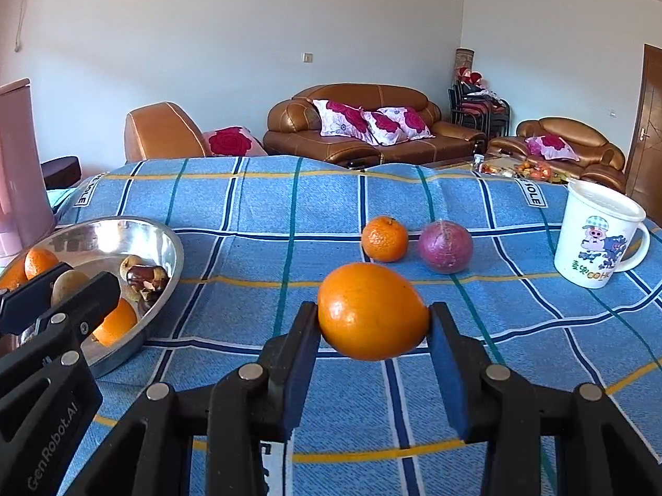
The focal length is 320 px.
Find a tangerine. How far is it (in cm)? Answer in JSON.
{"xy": [385, 238], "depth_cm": 30.5}
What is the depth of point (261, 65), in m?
2.310
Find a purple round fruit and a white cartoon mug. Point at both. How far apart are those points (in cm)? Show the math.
Purple round fruit: pixel (445, 253), depth ≈ 28.3 cm
White cartoon mug: pixel (596, 234), depth ≈ 26.5 cm
Offset in the image plane ≈ 16.0 cm
Depth offset = 28.3 − 26.5 = 1.8 cm
Straight-line distance = √(offset in the image plane² + depth offset²) = √(16.0² + 1.8²) = 16.1 cm
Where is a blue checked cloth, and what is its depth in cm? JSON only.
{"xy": [603, 338], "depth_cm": 21.6}
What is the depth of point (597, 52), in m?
2.728
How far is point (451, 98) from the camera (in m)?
3.920
